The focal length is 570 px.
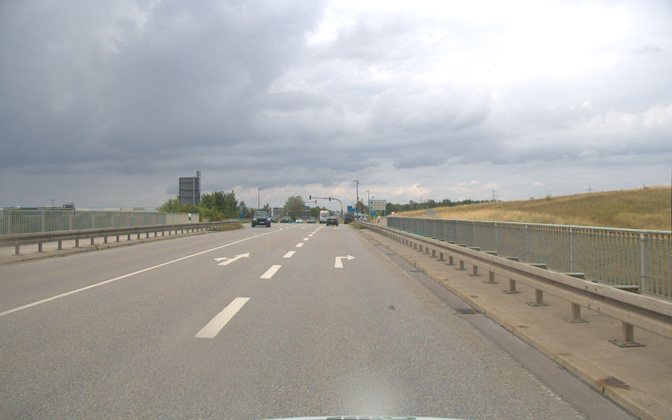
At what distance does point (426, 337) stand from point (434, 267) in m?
8.46

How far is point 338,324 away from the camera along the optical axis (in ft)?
25.7

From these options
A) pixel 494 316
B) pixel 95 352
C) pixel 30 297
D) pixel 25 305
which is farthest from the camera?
pixel 30 297

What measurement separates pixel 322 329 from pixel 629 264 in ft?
14.5

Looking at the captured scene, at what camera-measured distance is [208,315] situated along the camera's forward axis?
8.47m

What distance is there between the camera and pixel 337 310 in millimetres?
8900

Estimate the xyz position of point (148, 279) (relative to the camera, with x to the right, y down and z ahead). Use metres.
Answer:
(-4.43, 1.58, 12.99)

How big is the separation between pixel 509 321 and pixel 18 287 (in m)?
9.51

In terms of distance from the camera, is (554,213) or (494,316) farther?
(554,213)

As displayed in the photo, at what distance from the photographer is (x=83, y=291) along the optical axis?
1078 centimetres

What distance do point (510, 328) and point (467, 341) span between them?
3.34 feet

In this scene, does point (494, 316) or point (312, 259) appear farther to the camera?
point (312, 259)

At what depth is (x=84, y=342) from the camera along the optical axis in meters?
6.59

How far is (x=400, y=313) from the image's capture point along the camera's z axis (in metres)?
8.89

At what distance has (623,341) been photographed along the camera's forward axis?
20.8ft

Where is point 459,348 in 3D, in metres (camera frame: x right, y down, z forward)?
(1.34, 1.54, 6.44)

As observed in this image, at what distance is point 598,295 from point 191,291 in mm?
7610

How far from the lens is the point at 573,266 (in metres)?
9.76

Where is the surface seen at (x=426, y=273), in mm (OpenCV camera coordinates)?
(2142, 1589, 14183)

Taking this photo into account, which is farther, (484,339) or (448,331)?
(448,331)

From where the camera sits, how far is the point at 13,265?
51.4 feet

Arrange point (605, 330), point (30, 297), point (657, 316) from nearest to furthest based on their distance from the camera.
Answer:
point (657, 316), point (605, 330), point (30, 297)

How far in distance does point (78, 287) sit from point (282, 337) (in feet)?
20.6
